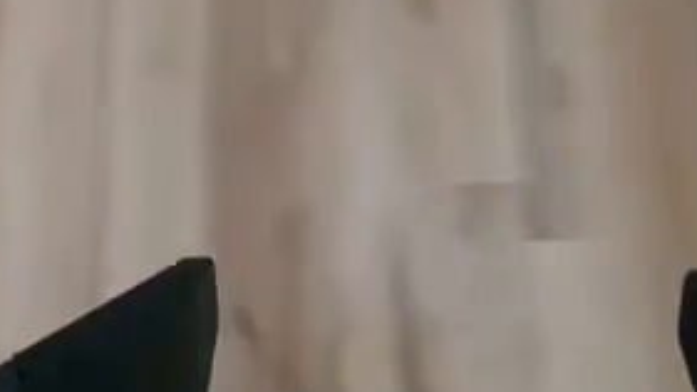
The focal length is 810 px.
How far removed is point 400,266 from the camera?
1.384 ft

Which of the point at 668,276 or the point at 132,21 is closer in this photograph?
the point at 668,276

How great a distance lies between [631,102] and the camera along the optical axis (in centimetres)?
42.9

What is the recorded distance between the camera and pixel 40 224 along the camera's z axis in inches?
17.11

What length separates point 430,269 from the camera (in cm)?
42.1

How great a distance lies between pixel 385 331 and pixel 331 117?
0.384 ft

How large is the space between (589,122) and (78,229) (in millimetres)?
279

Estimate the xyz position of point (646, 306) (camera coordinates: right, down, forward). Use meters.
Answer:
(0.154, 0.057, 0.412)

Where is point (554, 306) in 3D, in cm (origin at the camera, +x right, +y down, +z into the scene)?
(10.7, 5.7, 41.5)

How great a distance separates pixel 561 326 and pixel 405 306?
3.19 inches

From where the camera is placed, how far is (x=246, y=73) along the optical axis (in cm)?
44.2

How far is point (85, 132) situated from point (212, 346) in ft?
1.19

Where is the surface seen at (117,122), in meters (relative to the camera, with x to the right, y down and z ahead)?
(-0.125, -0.040, 0.441)

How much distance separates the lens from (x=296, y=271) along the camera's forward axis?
0.42 metres

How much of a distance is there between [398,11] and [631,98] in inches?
5.36

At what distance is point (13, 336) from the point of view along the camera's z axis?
1.399 feet

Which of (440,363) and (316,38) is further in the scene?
(316,38)

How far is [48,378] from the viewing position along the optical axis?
0.238 feet

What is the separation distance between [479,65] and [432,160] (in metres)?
0.06

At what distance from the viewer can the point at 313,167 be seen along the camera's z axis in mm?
432
